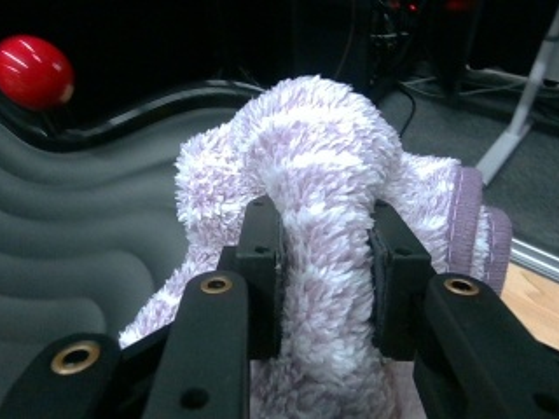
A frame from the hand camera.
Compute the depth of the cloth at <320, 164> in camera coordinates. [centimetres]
9.9 centimetres
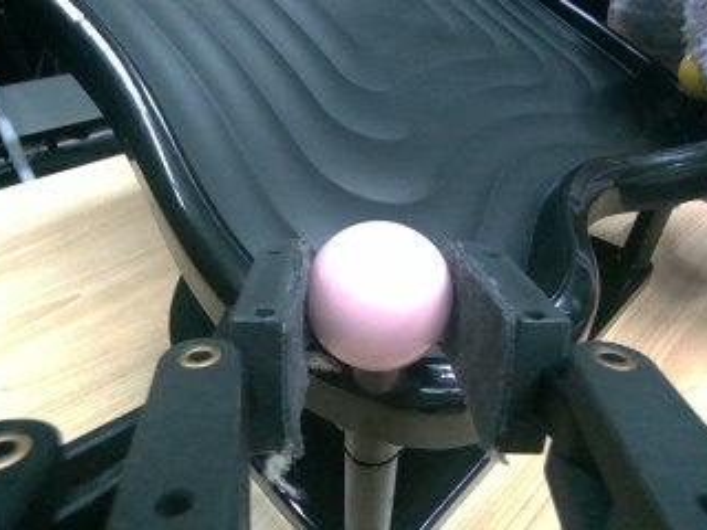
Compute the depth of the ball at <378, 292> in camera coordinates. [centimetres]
8.9 centimetres
